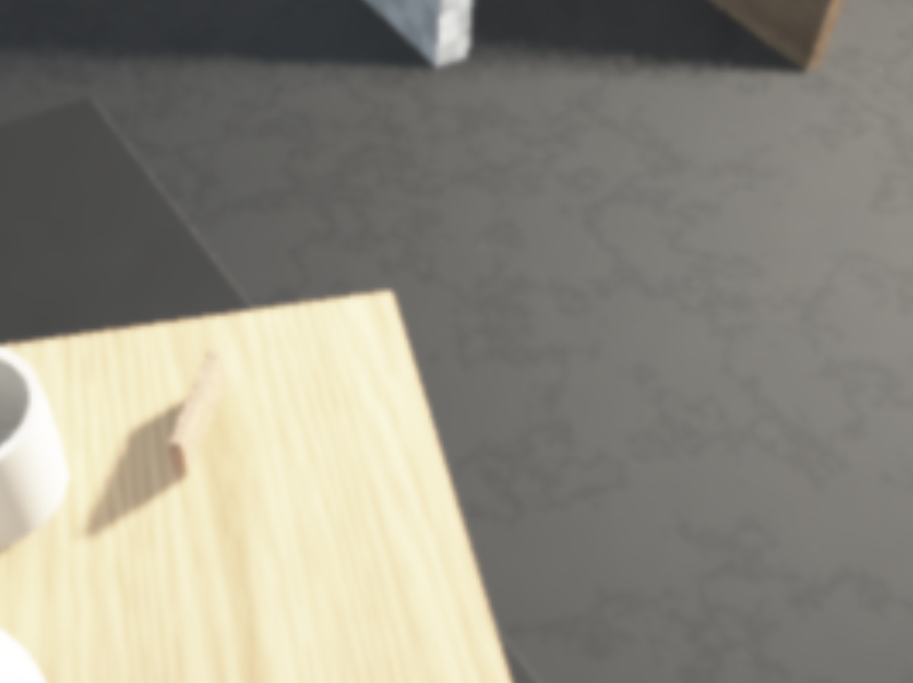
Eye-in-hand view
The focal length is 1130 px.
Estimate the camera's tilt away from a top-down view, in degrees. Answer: 41°
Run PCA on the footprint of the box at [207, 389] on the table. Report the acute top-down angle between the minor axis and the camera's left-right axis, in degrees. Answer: 7°
